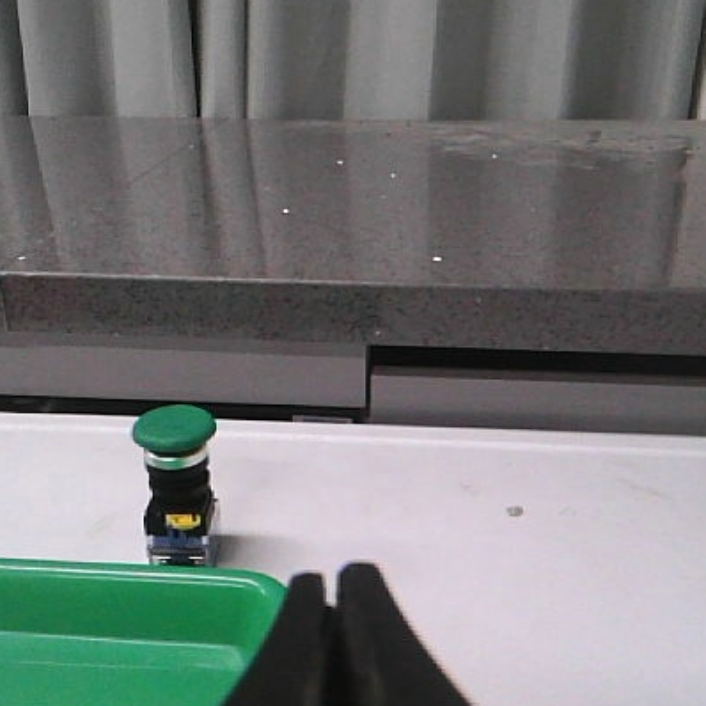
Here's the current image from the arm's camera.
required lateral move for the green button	Left
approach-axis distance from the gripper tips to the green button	267 mm
